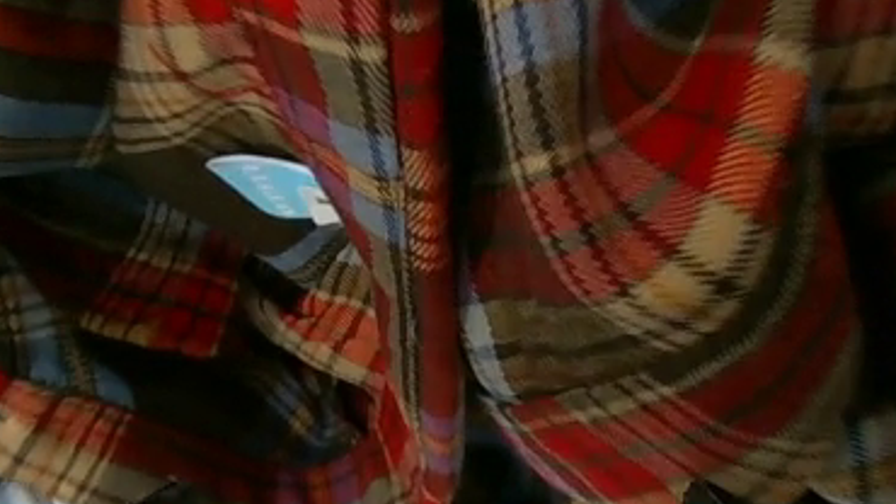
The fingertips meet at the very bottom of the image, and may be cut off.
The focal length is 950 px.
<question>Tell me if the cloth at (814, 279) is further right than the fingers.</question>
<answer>Yes.</answer>
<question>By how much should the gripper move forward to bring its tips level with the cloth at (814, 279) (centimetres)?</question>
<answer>1.5</answer>
